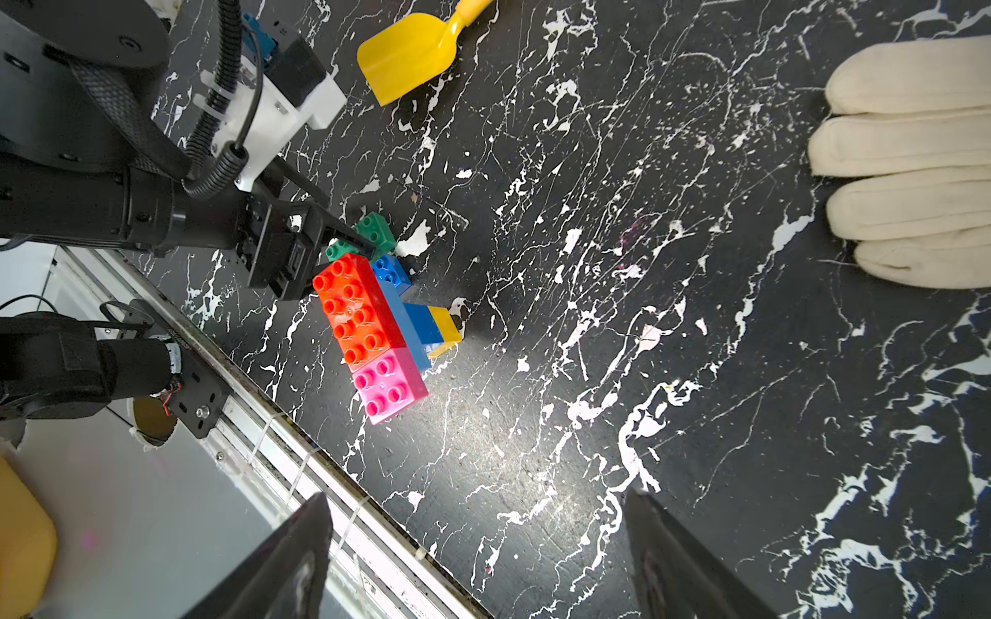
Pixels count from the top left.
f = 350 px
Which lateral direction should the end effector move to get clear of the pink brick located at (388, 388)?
right
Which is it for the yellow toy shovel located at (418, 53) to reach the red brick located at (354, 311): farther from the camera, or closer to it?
closer
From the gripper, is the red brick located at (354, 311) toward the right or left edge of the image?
left
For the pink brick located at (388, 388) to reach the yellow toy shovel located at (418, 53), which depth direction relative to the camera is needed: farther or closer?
farther
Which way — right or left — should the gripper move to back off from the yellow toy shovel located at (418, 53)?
right
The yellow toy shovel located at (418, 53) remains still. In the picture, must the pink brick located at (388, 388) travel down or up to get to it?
up
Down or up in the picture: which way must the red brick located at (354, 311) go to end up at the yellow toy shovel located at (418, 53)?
up
